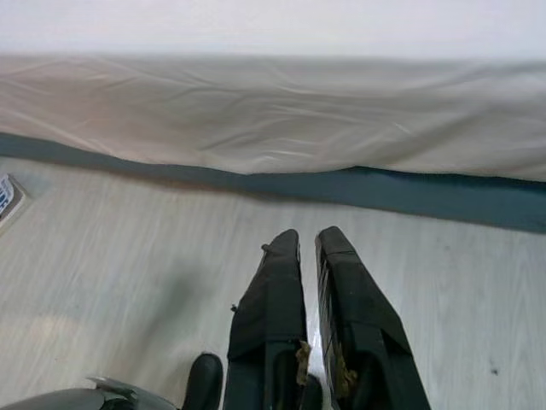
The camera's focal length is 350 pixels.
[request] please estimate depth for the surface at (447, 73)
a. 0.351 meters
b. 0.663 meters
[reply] a
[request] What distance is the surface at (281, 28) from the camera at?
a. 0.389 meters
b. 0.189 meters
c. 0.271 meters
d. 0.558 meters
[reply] a
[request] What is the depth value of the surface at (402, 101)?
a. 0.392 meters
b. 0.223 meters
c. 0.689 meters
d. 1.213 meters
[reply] a
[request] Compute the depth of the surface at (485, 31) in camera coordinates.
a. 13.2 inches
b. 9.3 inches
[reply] a
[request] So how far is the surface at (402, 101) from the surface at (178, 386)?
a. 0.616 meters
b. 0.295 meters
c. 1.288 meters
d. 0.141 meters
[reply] a
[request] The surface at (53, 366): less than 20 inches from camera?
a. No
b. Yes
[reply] a
